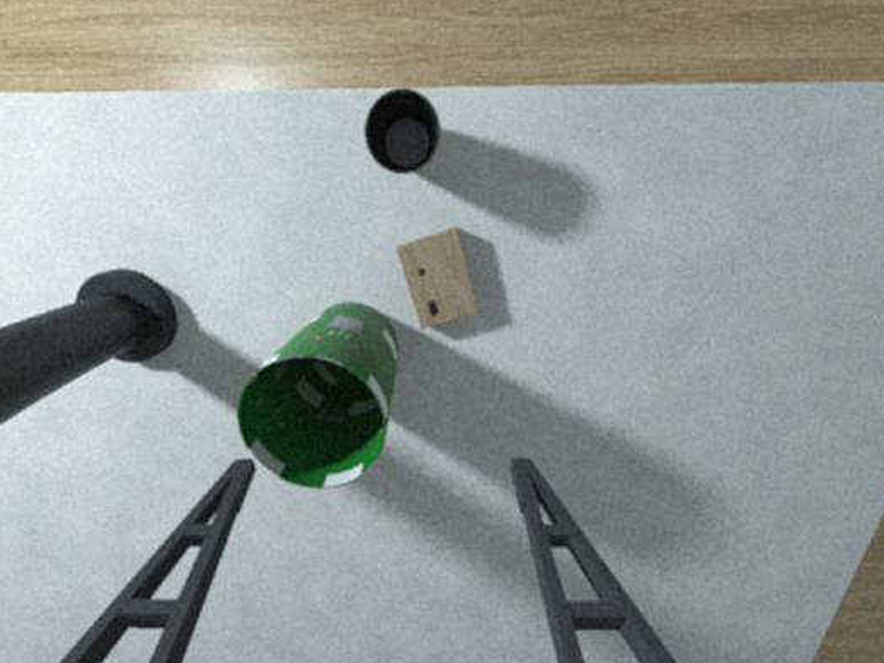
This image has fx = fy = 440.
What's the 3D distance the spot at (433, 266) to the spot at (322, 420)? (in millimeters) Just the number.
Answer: 165
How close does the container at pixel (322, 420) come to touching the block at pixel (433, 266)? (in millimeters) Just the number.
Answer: 27
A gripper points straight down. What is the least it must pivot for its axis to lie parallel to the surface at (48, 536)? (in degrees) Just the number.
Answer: 90
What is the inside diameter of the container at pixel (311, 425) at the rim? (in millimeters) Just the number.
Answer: 95
